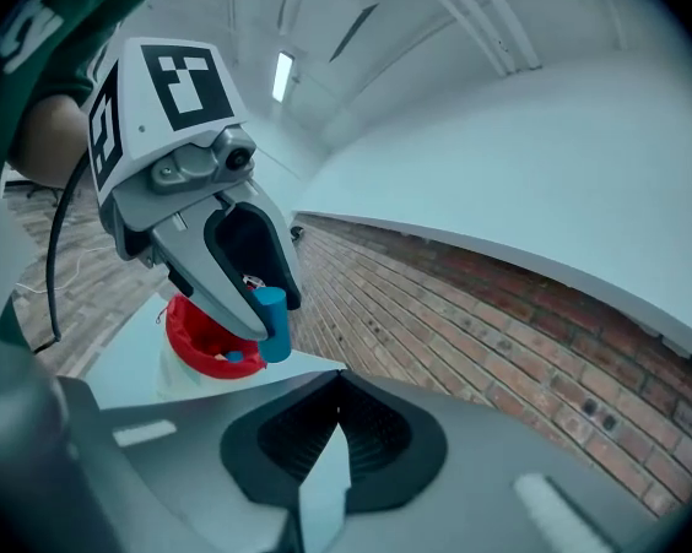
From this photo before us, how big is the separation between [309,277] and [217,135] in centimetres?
161.1

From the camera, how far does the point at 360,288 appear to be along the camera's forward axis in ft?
3.455

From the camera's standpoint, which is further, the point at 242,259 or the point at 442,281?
the point at 442,281

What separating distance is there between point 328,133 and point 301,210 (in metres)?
1.999

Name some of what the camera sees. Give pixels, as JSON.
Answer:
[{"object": "container", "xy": [196, 334]}]

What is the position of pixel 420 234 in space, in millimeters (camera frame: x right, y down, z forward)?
(336, -190, 802)

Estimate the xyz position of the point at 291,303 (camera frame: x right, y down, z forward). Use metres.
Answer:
(-0.048, 0.024, 0.160)

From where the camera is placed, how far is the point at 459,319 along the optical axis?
0.564m

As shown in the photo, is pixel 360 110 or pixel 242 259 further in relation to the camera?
pixel 360 110

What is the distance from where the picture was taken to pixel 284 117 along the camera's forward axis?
3.195 metres

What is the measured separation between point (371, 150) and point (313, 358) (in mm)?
1967

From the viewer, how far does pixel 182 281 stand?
0.090 meters

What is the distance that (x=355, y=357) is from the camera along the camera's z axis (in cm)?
83.2

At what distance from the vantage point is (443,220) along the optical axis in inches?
25.22

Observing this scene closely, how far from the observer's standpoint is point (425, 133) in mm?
1055

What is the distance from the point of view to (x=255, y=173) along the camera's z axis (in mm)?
3398

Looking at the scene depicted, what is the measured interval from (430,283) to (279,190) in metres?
3.892

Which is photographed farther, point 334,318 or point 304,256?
point 304,256
